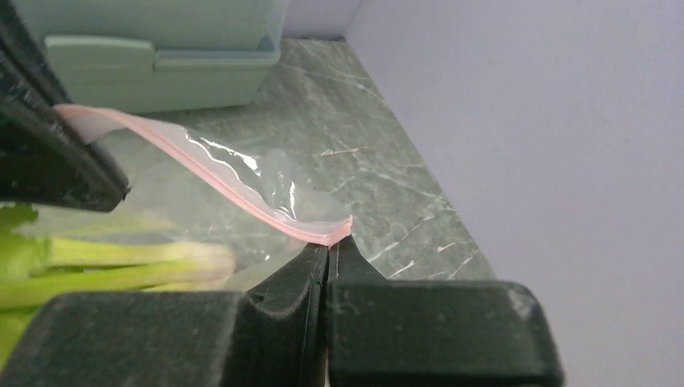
<question>please estimate depth for point x=260, y=91
In centimeters, please. A rough figure will do.</question>
<answer>60 cm.</answer>
<question>Camera distance of point x=452, y=247? In centimeters, please. A rough figure will do.</question>
<answer>62 cm.</answer>
<question>Please report the distance between the lens and point x=456, y=240. In centimeters, please. A rough figure will do.</question>
<answer>63 cm.</answer>
<question>How far is point x=342, y=131 from where the picture was taken? In centimeters, please. A rough figure will do.</question>
<answer>64 cm.</answer>
